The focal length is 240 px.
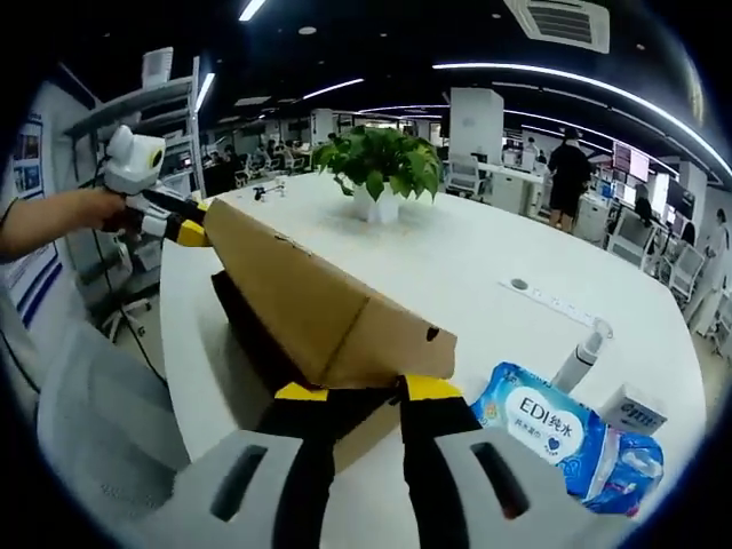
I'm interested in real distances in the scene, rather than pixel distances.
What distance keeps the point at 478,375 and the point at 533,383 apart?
0.076m

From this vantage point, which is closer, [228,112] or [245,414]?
[245,414]

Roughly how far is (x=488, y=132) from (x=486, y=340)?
5.651 m

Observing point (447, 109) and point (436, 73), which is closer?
point (436, 73)

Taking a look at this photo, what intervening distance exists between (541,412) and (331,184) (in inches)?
52.75

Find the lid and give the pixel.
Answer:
(325,303)

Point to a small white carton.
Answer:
[633, 408]

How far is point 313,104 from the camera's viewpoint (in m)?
5.663

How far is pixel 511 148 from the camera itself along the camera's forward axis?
4.518 metres

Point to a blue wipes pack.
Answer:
(561, 429)

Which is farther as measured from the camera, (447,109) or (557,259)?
(447,109)

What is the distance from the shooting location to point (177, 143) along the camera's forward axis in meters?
1.355

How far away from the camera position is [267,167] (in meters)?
5.408

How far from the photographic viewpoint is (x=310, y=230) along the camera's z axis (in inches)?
26.64

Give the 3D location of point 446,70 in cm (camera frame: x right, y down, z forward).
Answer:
(164.5, -412.4, 347.5)

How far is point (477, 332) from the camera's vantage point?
326 mm

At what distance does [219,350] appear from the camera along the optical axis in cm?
29.0

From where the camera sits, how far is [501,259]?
0.521 m

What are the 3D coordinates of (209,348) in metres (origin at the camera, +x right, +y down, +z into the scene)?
(-0.234, 0.116, 0.292)

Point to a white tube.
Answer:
[578,359]

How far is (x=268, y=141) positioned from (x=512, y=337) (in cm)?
699.8
